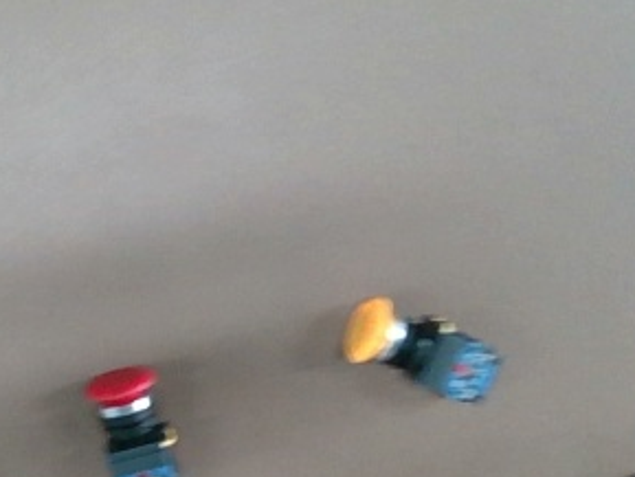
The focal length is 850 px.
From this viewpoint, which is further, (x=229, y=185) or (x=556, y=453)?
(x=556, y=453)

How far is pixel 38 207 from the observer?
0.461 metres

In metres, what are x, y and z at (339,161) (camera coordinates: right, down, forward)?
(0.011, -0.043, 0.498)

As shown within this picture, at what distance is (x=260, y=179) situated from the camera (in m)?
0.489

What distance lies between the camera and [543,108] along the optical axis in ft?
1.717

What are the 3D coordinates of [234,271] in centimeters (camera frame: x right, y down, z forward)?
(-4.9, 1.9, 49.0)

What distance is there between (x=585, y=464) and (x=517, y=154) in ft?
0.646

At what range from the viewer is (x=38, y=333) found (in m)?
0.467

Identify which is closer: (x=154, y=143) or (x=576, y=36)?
(x=154, y=143)

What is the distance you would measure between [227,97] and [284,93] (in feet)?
0.106

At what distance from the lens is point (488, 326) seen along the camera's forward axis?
528 millimetres

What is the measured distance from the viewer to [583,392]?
1.790 ft

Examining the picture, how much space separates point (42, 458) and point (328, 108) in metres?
0.261

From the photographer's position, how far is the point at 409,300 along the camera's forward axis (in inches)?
20.27

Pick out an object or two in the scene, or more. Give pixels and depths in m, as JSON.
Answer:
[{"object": "red-capped button", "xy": [135, 438], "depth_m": 0.462}]

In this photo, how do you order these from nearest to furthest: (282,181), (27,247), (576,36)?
1. (27,247)
2. (282,181)
3. (576,36)

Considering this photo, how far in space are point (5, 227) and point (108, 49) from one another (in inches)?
4.49

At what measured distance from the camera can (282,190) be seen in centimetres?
49.2
